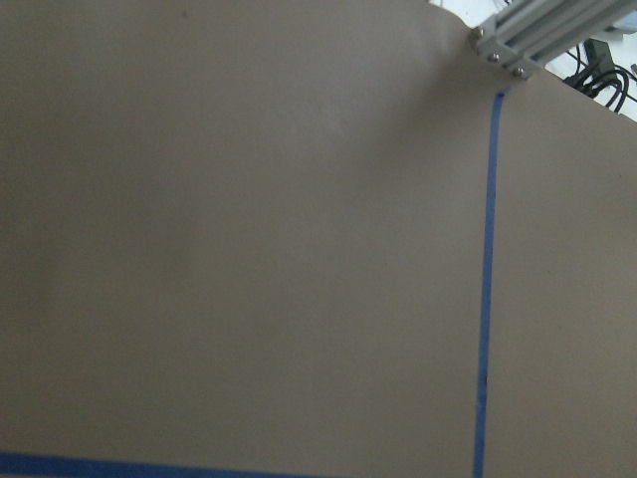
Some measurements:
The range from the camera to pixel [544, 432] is 366 mm.
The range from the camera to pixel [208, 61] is 306 mm.
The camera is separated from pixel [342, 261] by 318 mm.
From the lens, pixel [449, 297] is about 353 mm away.
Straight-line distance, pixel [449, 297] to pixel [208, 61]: 241 mm.
